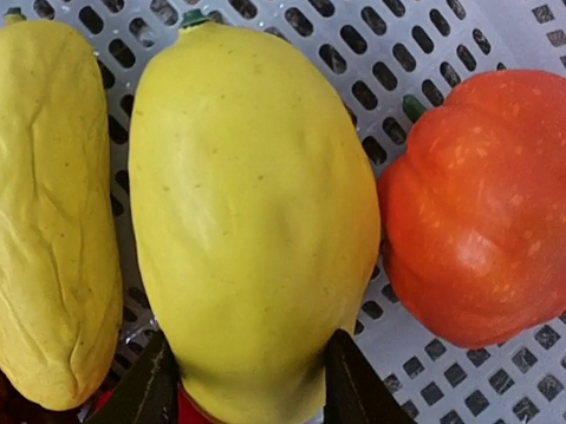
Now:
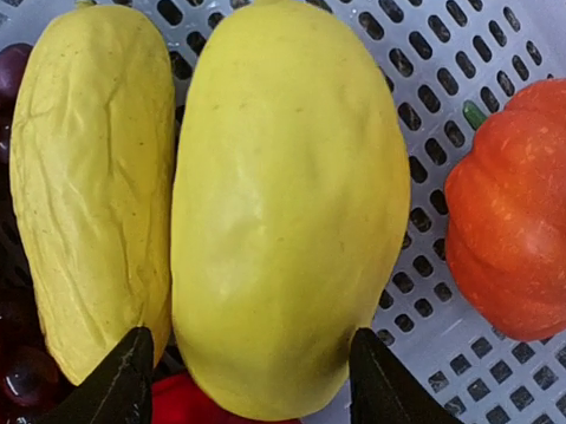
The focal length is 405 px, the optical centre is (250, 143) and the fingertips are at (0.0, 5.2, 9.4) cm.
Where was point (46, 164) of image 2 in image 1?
out of view
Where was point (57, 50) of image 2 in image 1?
out of view
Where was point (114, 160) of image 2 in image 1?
[38, 182]
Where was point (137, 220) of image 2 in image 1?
[67, 241]
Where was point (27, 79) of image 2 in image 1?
out of view
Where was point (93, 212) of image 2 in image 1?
[22, 235]
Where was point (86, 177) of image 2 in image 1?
[12, 201]
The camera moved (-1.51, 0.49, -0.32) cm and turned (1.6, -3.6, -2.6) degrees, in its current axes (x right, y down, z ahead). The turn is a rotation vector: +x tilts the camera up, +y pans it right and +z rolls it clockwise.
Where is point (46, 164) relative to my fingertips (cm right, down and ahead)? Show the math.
Match in image 1: out of view, so can't triangulate
Depth ≈ 8.8 cm
Right of the camera ≈ -4.9 cm
Down from the camera ≈ 0.5 cm
Offset = (right, down, depth) - fingertips = (-4.9, 0.5, 8.8) - (0.0, 5.2, 9.4) = (-4.9, -4.7, -0.6) cm
Would closing now pinch that exact spot? no
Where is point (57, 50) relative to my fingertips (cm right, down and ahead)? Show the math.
Match in image 1: out of view, so can't triangulate
Depth ≈ 9.2 cm
Right of the camera ≈ -4.8 cm
Down from the camera ≈ -2.4 cm
Offset = (right, down, depth) - fingertips = (-4.8, -2.4, 9.2) - (0.0, 5.2, 9.4) = (-4.8, -7.6, -0.2) cm
Would closing now pinch that exact spot? no
